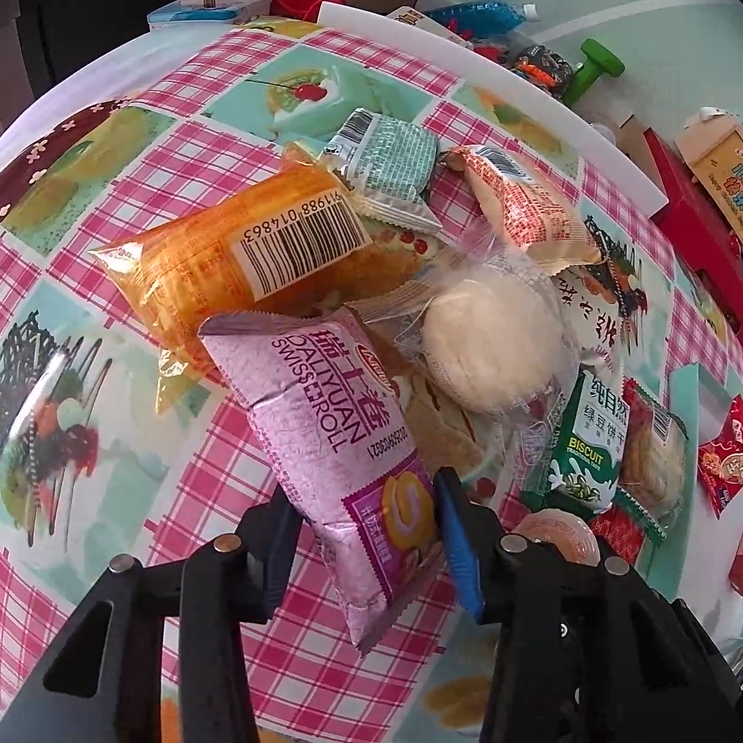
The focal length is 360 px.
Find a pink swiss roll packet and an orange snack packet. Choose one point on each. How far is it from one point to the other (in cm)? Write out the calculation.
Pink swiss roll packet: at (317, 392), depth: about 9.0 cm
Orange snack packet: at (521, 205), depth: about 14.3 cm
Offset across the image: about 12.2 cm
Depth offset = 14.3 - 9.0 = 5.3 cm
Straight-line distance = sqrt(offset across the image^2 + depth offset^2) = sqrt(12.2^2 + 5.3^2) = 13.3 cm
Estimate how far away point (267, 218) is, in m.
0.100
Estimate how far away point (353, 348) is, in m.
0.104
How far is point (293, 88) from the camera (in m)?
0.172
